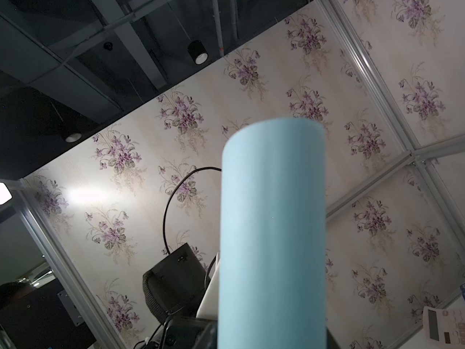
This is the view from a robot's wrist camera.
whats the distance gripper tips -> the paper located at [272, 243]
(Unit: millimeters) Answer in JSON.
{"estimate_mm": 46}
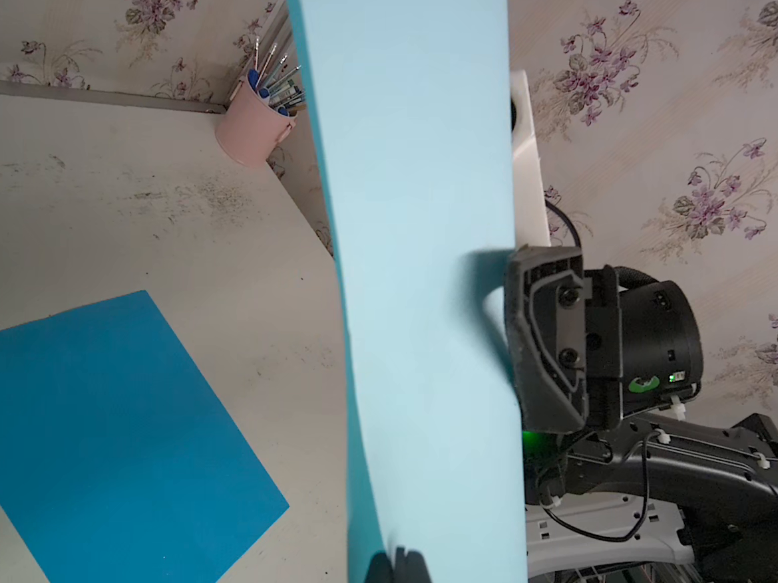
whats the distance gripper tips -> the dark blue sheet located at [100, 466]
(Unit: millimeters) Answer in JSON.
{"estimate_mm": 434}
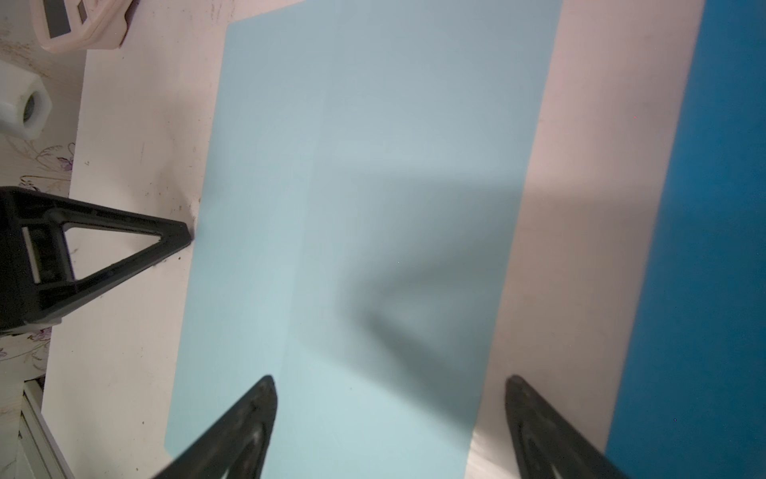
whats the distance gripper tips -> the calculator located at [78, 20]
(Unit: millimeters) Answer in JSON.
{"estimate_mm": 426}
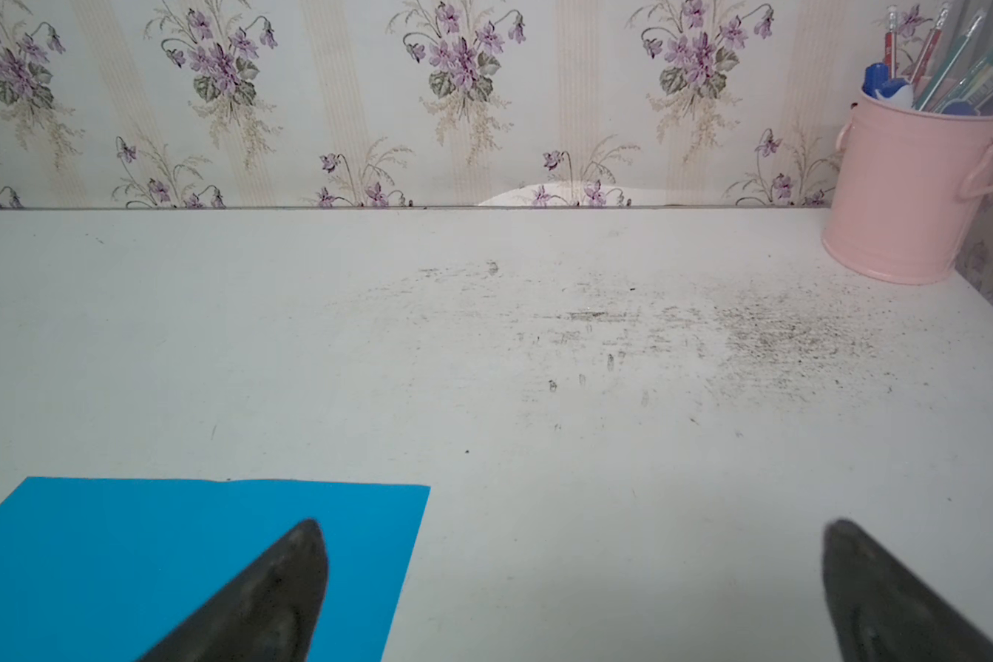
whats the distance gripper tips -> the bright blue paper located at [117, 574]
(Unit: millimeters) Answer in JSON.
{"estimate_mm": 243}
